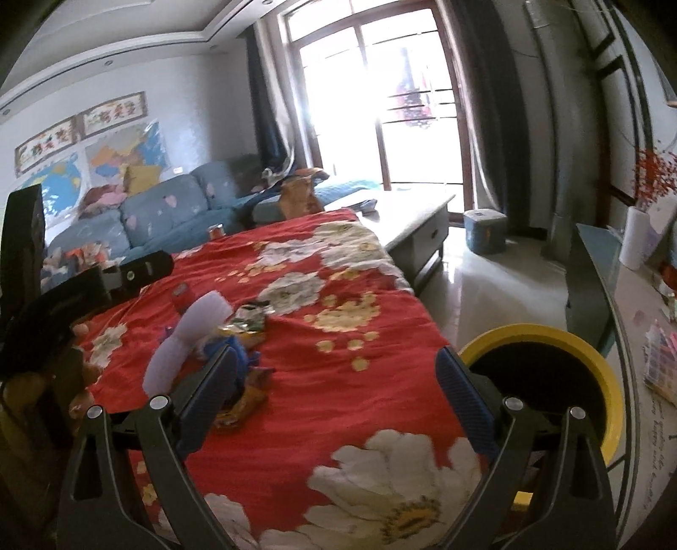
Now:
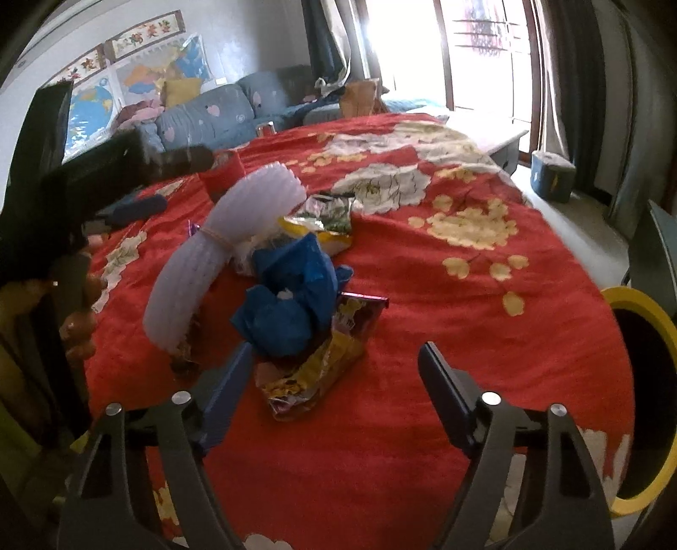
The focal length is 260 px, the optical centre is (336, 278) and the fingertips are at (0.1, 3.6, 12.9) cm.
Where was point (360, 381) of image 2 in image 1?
[264, 411]
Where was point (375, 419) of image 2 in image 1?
[271, 429]
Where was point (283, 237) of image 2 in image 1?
[221, 337]
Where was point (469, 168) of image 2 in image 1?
[354, 268]
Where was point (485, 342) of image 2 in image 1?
[336, 387]
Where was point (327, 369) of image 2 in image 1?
[244, 405]
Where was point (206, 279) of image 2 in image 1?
[179, 361]
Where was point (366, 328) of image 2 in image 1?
[264, 384]
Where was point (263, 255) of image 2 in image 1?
[210, 347]
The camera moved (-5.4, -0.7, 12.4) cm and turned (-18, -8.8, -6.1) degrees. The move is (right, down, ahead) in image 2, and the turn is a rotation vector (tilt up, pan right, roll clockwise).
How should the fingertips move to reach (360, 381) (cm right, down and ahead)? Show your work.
Match in image 1: (264, 411)
Lens distortion: too large to triangulate
Estimated depth ~ 12.8 cm
Right of the camera ~ 1.3 cm
Down from the camera ~ 5.3 cm
Offset = (right, down, depth) - fingertips = (1.3, 5.3, 12.8) - (0.1, 3.6, 12.9) = (1.2, 1.7, -0.1) cm
Is that point where the fingertips would close? maybe
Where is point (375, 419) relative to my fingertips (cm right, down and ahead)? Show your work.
Match in image 1: (271, 429)
Lens distortion: too large to triangulate
Estimated depth ~ 11.0 cm
Right of the camera ~ 1.9 cm
Down from the camera ~ 6.7 cm
Offset = (right, down, depth) - fingertips = (1.9, 6.7, 11.0) - (0.1, 3.6, 12.9) = (1.8, 3.1, -1.9) cm
Is that point where the fingertips would close? no
